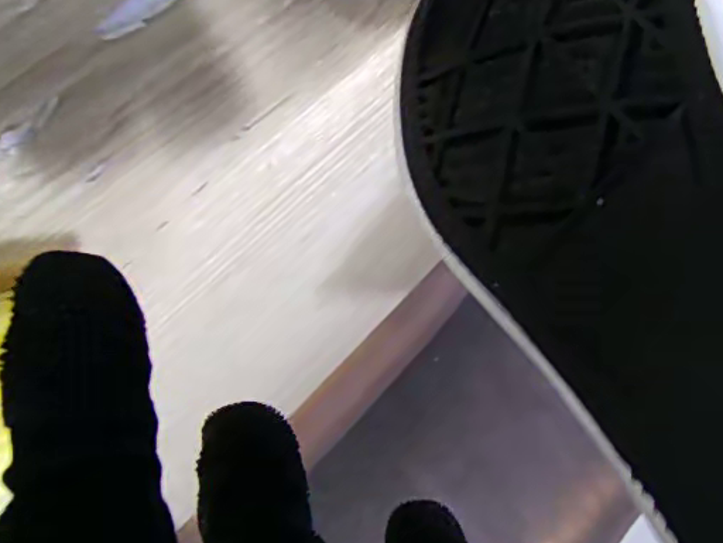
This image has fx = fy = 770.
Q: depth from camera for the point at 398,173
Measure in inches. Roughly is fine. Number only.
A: 14
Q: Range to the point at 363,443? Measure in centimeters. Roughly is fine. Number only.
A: 51
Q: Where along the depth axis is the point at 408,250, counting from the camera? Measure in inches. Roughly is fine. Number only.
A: 18
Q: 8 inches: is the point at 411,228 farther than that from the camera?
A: Yes
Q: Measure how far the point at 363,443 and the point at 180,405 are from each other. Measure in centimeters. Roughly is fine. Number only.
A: 20
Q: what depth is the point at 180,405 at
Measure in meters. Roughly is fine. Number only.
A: 0.33
